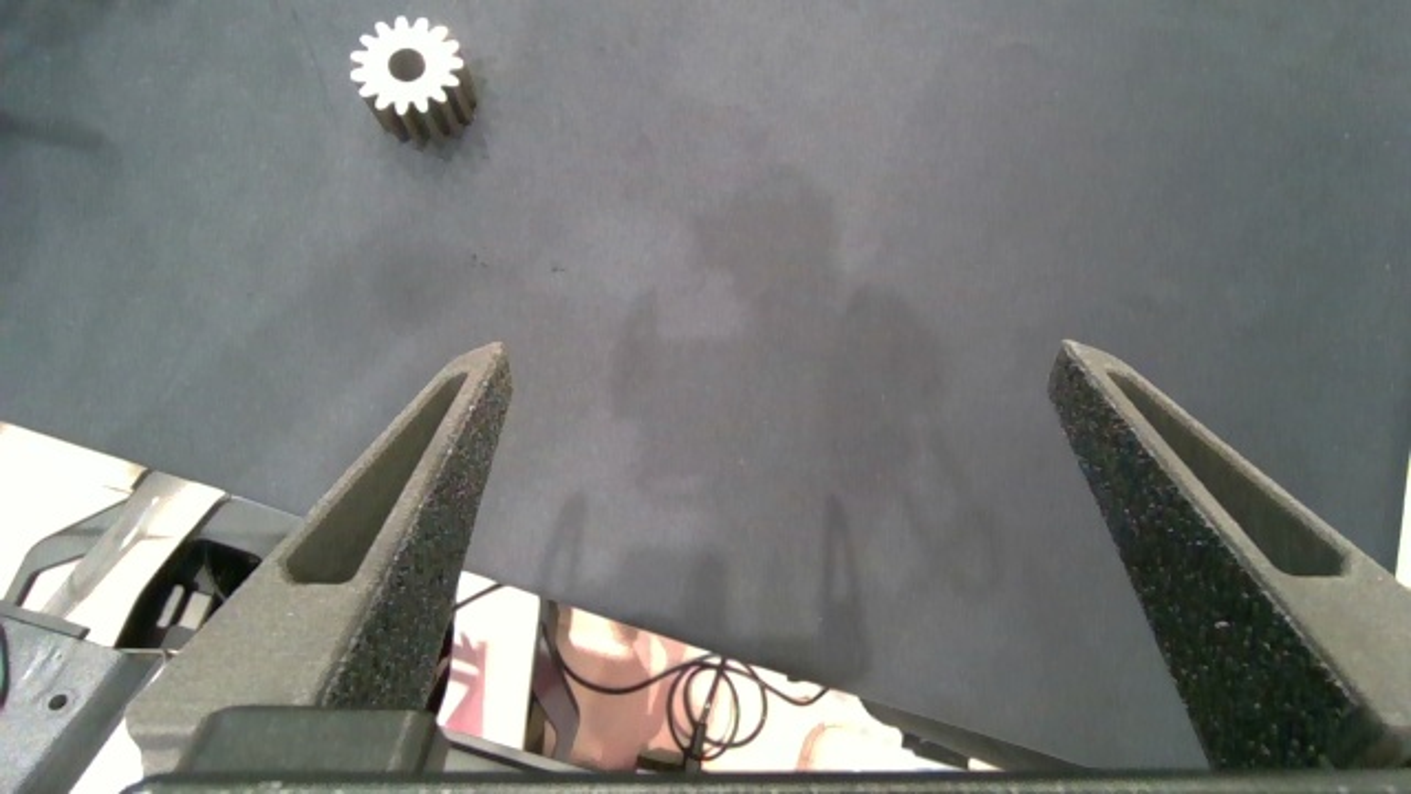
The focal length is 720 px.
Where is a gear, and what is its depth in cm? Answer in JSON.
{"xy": [408, 76], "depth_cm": 28.6}
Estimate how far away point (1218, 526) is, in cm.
8.3
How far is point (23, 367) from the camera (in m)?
0.270
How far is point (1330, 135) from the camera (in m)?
0.334
